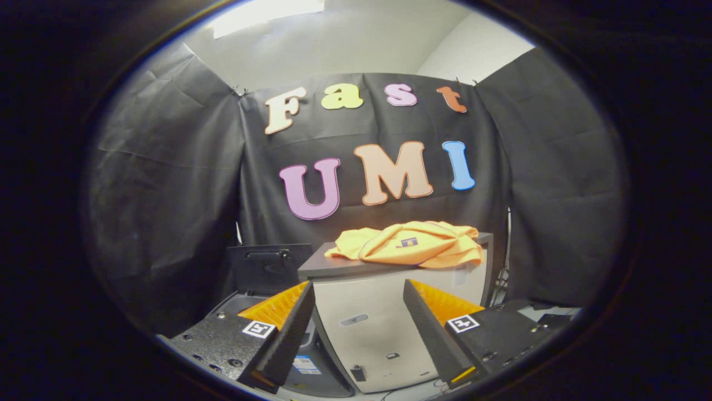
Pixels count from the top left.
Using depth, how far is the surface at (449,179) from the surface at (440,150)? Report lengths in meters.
0.179 meters
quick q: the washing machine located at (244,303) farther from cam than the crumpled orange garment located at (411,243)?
yes
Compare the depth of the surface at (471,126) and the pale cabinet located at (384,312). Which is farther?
the surface at (471,126)
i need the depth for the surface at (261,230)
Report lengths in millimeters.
777 millimeters
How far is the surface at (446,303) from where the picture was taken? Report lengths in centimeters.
9.3 centimeters
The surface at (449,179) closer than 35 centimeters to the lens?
no
